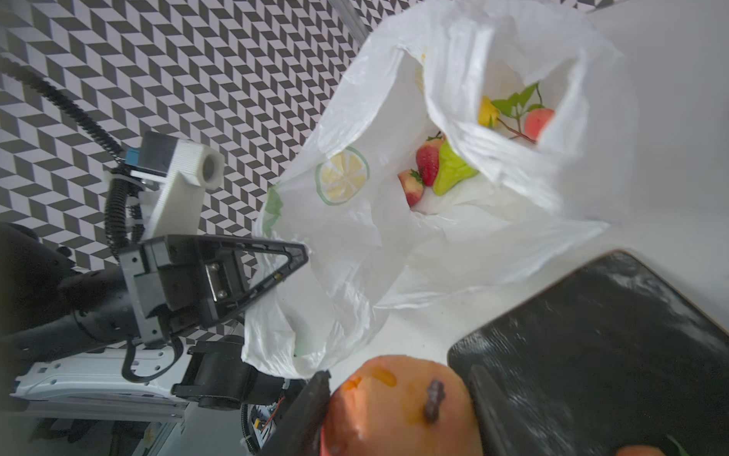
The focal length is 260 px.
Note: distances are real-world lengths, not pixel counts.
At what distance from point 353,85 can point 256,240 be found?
16.8cm

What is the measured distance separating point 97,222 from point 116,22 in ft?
1.06

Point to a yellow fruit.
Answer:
[487, 111]

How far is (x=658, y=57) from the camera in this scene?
0.980 feet

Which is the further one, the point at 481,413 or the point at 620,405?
the point at 620,405

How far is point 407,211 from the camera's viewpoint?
37.8 centimetres

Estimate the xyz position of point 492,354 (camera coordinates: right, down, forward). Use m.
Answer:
(0.127, 0.117, 0.253)

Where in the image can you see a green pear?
(452, 171)

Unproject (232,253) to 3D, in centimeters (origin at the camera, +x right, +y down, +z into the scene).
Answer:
(-10.6, 1.9, 21.2)

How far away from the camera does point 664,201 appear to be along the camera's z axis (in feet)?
0.76

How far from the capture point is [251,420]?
39.9 cm

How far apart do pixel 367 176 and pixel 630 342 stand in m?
0.27

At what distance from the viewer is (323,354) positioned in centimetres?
23.4

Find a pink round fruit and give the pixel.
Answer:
(538, 121)

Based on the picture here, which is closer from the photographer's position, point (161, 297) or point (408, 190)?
point (161, 297)

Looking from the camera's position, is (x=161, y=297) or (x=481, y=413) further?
(x=161, y=297)

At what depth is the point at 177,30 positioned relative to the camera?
50.8cm

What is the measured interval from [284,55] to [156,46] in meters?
0.26

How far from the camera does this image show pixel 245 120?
0.61 metres

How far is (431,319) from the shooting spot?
0.32m
